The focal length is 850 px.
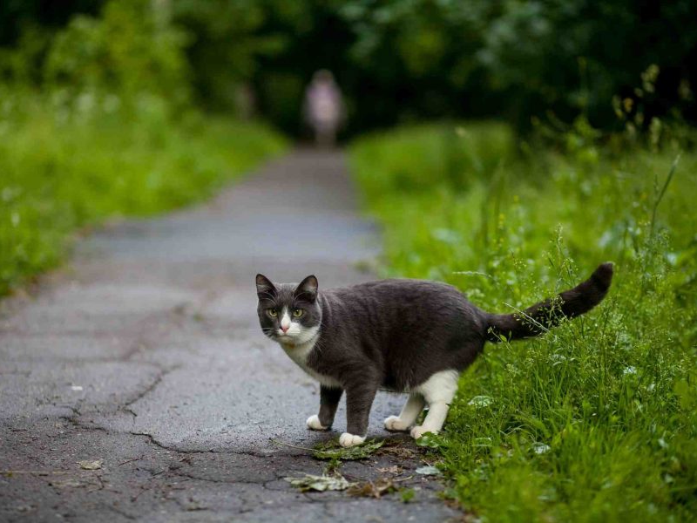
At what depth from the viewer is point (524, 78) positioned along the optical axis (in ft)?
37.5

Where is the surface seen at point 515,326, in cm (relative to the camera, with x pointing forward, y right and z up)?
(403, 78, -30)

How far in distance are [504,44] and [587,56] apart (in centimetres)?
159

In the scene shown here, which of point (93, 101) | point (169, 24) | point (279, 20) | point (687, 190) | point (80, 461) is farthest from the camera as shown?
point (279, 20)

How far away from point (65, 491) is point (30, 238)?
15.8 feet

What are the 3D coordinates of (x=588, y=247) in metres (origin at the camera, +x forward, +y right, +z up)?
(6.31, 1.77, 0.10)

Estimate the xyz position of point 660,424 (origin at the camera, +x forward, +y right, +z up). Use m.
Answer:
(3.58, 1.30, -0.68)

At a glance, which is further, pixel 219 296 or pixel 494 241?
pixel 219 296

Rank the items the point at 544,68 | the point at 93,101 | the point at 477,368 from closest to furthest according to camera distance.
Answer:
the point at 477,368 → the point at 544,68 → the point at 93,101

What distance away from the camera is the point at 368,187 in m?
16.0

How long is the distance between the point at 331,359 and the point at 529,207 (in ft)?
14.7

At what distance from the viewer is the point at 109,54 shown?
15.2 meters

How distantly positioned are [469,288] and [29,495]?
115 inches

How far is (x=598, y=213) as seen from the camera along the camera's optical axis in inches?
262

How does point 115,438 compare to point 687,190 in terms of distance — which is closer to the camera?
point 115,438

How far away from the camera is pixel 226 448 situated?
389 centimetres

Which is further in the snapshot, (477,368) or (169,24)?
(169,24)

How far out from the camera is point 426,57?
21958 millimetres

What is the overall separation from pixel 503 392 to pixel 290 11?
2509 cm

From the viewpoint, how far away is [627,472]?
319 centimetres

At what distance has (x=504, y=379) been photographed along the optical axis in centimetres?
399

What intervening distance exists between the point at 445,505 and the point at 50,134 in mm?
9753

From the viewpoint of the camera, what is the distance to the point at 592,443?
3.32m
